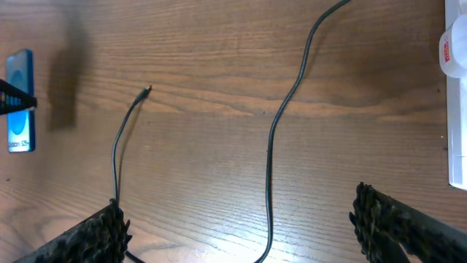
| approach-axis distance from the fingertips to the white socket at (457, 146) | 117 millimetres |
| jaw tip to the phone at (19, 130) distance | 401 millimetres |
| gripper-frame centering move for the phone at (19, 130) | left: 313 millimetres / down: 72 millimetres |
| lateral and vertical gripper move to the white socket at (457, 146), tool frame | right: 204 millimetres / down: 30 millimetres |
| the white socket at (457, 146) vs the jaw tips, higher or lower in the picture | higher |
